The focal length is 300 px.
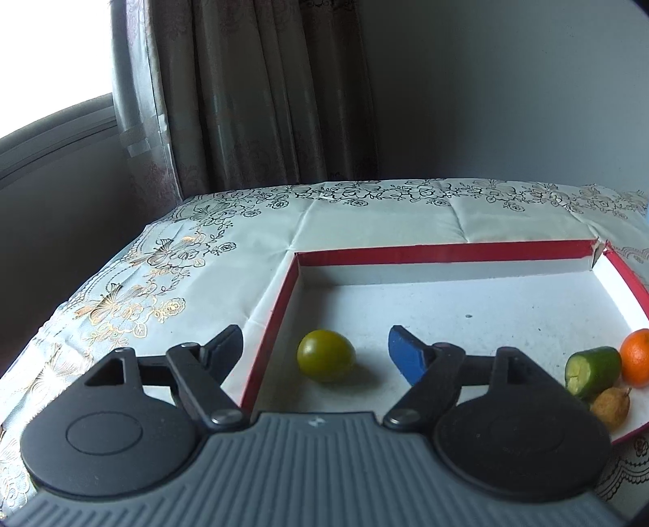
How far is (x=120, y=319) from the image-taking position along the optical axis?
26.5 centimetres

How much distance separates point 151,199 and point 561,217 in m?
0.793

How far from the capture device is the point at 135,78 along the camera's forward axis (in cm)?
49.0

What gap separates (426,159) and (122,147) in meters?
1.033

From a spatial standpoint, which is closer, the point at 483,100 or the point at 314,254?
the point at 314,254

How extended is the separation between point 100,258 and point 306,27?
0.968m

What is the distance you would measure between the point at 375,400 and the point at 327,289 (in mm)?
117

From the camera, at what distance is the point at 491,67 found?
756 mm

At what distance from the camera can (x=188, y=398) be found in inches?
2.69

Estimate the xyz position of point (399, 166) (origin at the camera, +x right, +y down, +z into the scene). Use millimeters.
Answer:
(341, -371, 1169)

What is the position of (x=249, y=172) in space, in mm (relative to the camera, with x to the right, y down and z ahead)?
(-163, -208, 711)

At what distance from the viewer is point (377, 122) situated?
1130 millimetres

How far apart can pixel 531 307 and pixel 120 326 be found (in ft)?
1.259

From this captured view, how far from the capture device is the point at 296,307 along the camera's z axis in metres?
0.244

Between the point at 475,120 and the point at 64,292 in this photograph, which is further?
the point at 475,120

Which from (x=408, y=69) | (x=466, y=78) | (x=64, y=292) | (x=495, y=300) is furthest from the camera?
(x=408, y=69)

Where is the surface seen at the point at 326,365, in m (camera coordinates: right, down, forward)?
(0.006, 0.064, 0.170)

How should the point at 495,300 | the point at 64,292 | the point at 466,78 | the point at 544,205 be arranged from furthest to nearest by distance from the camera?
the point at 466,78, the point at 64,292, the point at 544,205, the point at 495,300

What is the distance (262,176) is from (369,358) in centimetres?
64.0

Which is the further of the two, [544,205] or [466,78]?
[466,78]

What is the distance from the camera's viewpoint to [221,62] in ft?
1.738

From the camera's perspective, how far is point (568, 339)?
0.552ft

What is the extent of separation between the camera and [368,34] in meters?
0.946
